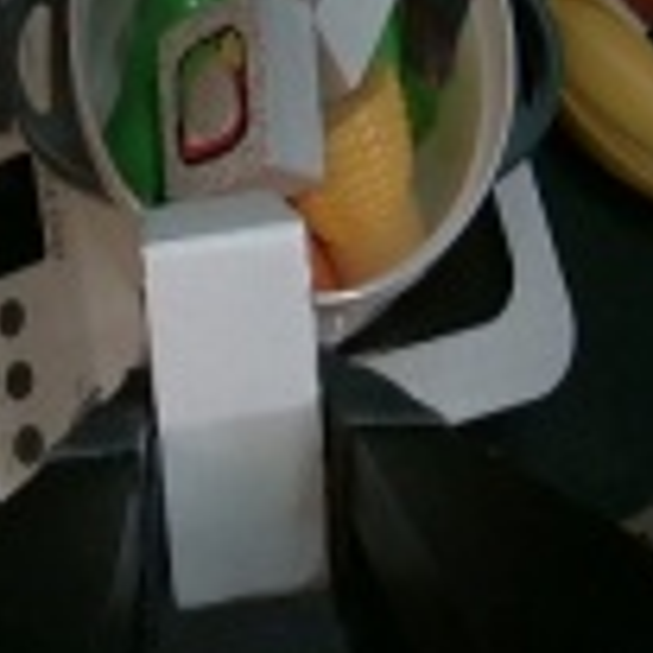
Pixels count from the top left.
<question>Please compute the straight-line distance between the surface at (592, 129) and the white bowl located at (459, 123). Answer in inches. Just the number.</question>
<answer>3.0</answer>
<question>Which one is closer to the lens, the white bowl located at (459, 123) or the surface at (605, 370), in this image?</question>
<answer>white bowl located at (459, 123)</answer>
<question>Tell me the distance between the camera and the surface at (472, 256). Answer in inches. Just the number.</question>
<answer>12.7</answer>
<question>Estimate depth: the surface at (91, 28). Answer in inches. Just the number.</question>
<answer>10.0</answer>
